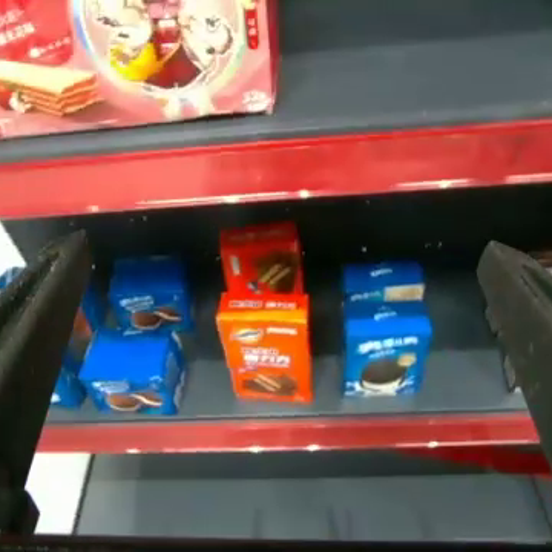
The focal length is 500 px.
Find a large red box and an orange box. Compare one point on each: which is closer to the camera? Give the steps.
Large red box: at (63, 66), depth ≈ 34.0 cm
Orange box: at (264, 331), depth ≈ 57.8 cm
Compare the depths: 34.0 < 57.8
Answer: large red box
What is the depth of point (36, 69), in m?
0.343
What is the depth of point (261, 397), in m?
0.689
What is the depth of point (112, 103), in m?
0.360
